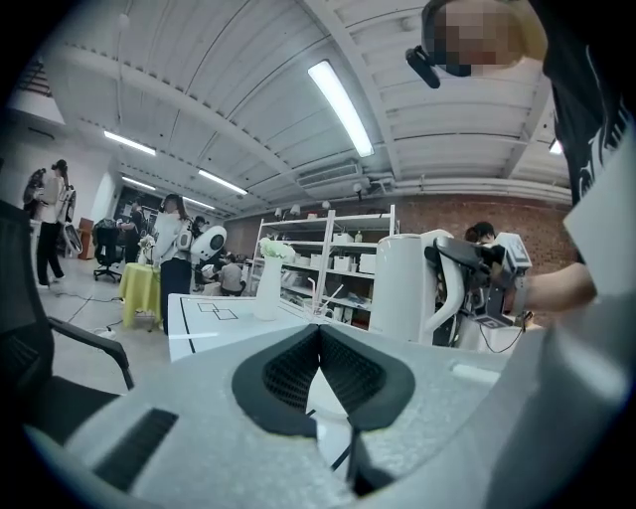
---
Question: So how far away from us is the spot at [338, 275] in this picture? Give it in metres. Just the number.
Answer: 2.90

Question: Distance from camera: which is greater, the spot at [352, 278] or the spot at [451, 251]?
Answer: spot at [352, 278]

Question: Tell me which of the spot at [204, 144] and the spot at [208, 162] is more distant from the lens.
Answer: spot at [208, 162]

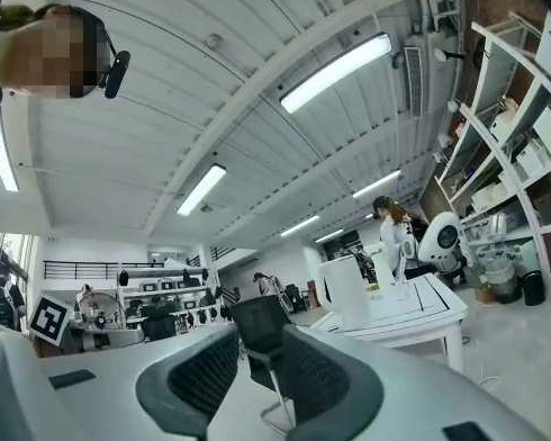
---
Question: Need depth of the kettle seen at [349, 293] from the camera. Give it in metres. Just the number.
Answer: 0.54

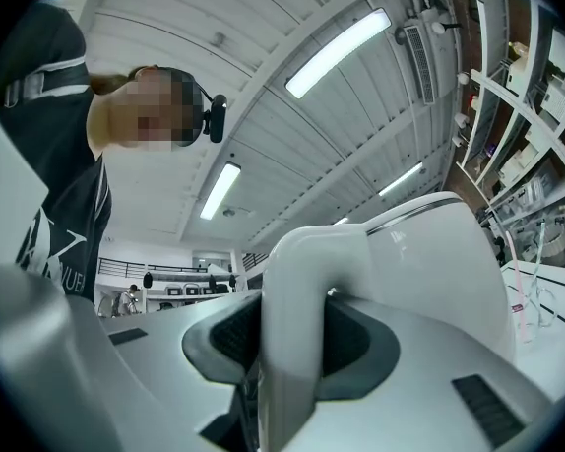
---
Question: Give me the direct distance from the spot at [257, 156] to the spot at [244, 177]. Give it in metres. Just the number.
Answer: 0.47

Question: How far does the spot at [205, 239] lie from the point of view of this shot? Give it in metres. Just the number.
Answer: 3.77

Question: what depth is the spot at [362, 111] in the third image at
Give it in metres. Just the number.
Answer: 1.64

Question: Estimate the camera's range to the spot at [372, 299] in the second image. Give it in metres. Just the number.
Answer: 0.92

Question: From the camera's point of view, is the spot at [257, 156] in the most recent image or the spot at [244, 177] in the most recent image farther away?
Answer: spot at [244, 177] in the most recent image

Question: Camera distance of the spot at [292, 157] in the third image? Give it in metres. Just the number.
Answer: 2.21

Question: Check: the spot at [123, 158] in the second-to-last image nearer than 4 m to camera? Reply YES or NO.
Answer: YES

